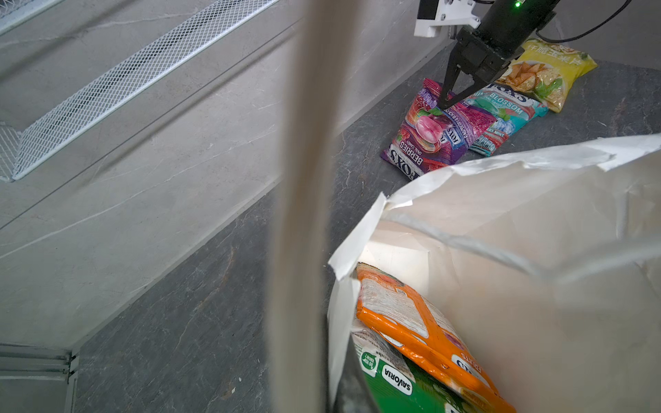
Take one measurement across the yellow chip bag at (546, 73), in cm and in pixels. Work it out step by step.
Physical span ≈ 10.9 cm
Edge pixels: (534, 98), (561, 45)
Span in pixels = √((561 - 534)² + (98 - 45)²) = 59 px
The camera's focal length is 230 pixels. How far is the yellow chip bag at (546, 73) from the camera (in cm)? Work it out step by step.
Depth = focal length · physical span / span in pixels = 230 · 10.9 / 59 = 42.5 cm
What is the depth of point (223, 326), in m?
0.390
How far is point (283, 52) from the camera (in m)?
0.431
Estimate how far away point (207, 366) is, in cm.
36.2
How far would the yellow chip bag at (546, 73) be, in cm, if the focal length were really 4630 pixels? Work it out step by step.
Depth = focal length · physical span / span in pixels = 4630 · 10.9 / 59 = 855.4 cm
